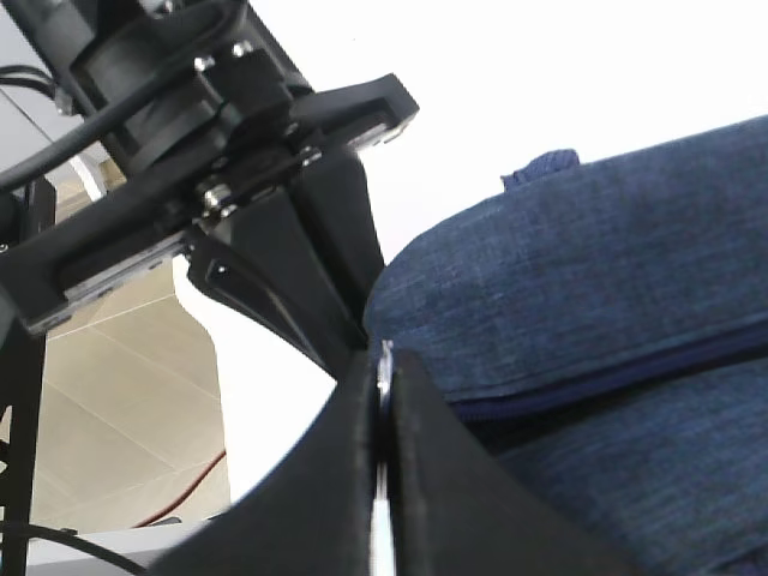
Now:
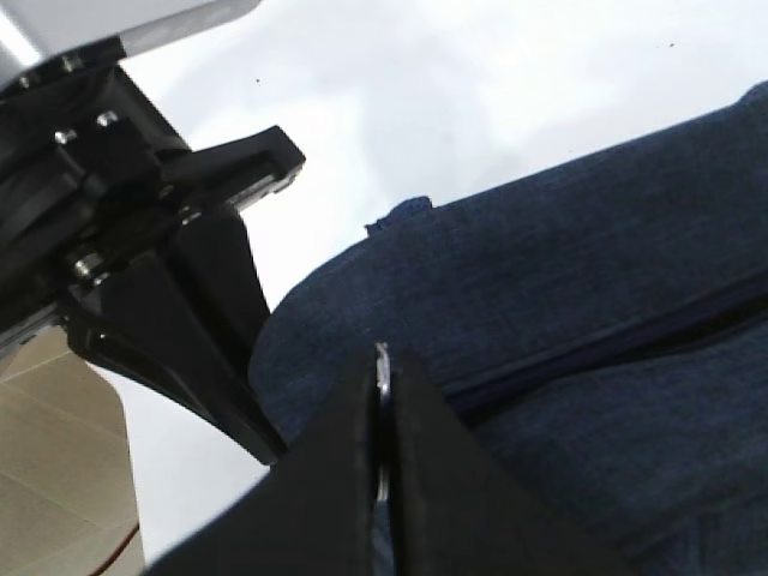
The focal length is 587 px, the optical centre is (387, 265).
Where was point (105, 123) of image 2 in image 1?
[239, 53]
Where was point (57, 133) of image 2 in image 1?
[196, 60]
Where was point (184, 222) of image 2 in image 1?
[305, 163]
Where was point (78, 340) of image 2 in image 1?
[198, 272]
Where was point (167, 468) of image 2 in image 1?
[257, 413]
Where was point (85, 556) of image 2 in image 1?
[159, 493]
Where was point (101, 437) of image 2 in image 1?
[178, 384]
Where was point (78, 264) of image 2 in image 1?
[208, 194]
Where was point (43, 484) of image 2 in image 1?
[124, 423]
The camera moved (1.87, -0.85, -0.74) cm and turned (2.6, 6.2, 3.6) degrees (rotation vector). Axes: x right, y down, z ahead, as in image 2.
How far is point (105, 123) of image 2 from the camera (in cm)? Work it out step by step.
Same point in image 1: (239, 53)
Lens distortion: small
With the camera's turn undone = (239, 53) rotated by (-2.6, -6.2, -3.6) degrees = (159, 88)
Parallax in x = 159 - 105 = 54 px
Pixels from centre = 159 - 387 = -228 px
Depth = (focal length * move right - pixels from centre * move ahead) / parallax = (587 * 1.87 - (-228) * (-0.74)) / 54 = (1097.69 - 168.72) / 54 = 928.97 / 54 = 17.2 cm
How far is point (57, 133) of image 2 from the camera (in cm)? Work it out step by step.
Same point in image 1: (196, 60)
Lens distortion: small
With the camera's turn undone = (196, 60) rotated by (-2.6, -6.2, -3.6) degrees = (114, 96)
Parallax in x = 114 - 57 = 57 px
Pixels from centre = 114 - 387 = -273 px
Depth = (focal length * move right - pixels from centre * move ahead) / parallax = (587 * 1.87 - (-273) * (-0.74)) / 57 = (1097.69 - 202.02) / 57 = 895.67 / 57 = 15.7 cm
